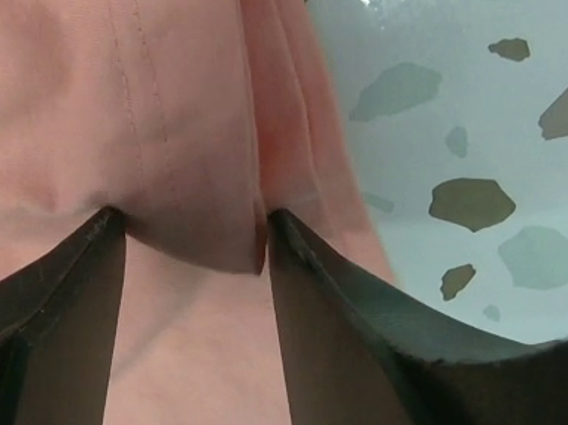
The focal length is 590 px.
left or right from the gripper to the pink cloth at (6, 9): left
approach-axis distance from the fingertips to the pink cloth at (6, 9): 0.9in
